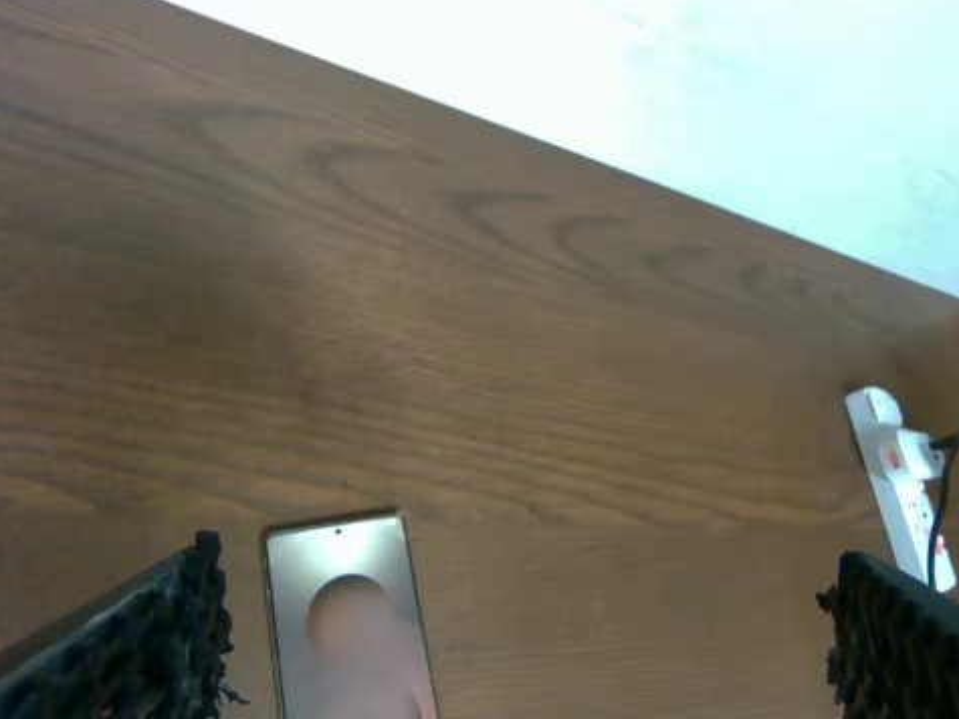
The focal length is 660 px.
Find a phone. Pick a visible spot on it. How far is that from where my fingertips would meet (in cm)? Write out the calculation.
Where the fingertips would meet: at (539, 588), depth ≈ 9.5 cm
Phone: at (354, 675), depth ≈ 33.7 cm
Ahead = object depth - fingertip depth = 33.7 - 9.5 = 24.2 cm
Right of the fingertips ≈ -9.8 cm
Down from the fingertips ≈ 13.1 cm
Total distance = √(ahead² + right² + down²) = √(24.2² + (-9.8)² + 13.1²) = 29.2 cm
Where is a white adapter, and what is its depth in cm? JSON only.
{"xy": [901, 459], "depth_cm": 63.1}
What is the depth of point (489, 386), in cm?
46.8
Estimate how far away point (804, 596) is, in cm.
55.0
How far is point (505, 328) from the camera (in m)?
0.50
